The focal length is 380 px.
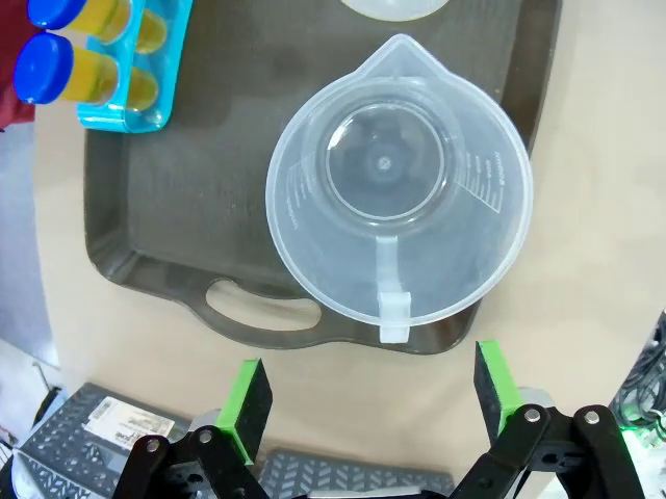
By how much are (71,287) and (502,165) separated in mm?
359

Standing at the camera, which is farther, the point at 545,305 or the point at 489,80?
the point at 545,305

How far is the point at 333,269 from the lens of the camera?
0.538 feet

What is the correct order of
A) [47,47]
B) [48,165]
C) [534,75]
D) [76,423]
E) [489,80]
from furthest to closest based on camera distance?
[76,423], [48,165], [489,80], [534,75], [47,47]

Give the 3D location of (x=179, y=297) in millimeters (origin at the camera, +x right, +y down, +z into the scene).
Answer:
(-113, 31, 256)

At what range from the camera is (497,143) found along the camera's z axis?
132 millimetres

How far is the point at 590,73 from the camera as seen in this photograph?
0.200 metres

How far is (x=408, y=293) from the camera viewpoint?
161 mm

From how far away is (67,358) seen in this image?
33.3 centimetres

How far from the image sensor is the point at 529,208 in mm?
122

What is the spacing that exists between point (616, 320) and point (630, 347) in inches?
1.83

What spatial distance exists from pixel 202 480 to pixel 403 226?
191 mm

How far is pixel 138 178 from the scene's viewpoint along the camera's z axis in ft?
0.819

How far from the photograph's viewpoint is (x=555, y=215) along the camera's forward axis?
24.1cm

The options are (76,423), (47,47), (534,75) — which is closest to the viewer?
(47,47)

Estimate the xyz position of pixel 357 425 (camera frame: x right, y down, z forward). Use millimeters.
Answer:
(20, 157, 324)

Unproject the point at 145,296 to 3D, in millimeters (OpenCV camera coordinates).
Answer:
(-161, 35, 291)

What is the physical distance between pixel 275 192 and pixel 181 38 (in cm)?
16.1

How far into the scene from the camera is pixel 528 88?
0.629 ft

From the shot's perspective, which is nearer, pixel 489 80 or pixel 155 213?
pixel 489 80

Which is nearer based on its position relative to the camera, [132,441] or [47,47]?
[47,47]

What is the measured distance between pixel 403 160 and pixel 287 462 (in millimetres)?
289

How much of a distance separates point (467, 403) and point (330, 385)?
12.5cm
